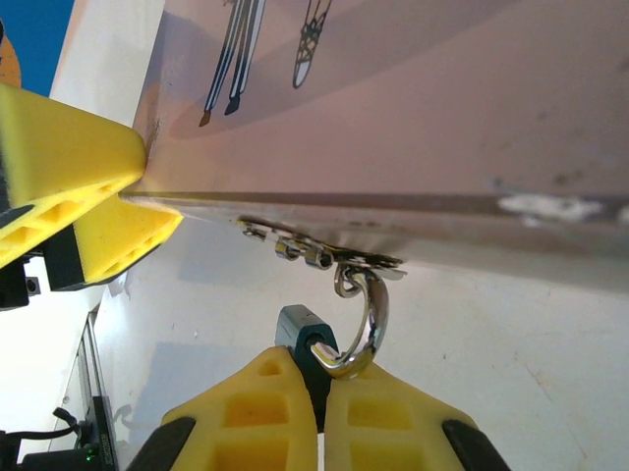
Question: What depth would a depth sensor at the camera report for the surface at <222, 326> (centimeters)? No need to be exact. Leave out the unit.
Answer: 25

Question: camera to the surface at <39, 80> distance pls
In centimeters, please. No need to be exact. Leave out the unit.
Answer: 53

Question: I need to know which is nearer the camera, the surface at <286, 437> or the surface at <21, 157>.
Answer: surface at <286, 437>

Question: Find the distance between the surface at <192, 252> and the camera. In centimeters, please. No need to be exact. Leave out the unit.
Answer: 32

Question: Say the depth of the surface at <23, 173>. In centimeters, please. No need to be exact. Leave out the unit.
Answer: 10

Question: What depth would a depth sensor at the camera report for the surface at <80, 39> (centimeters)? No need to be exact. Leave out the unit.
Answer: 54

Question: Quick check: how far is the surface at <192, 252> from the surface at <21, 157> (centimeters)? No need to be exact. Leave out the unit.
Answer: 22

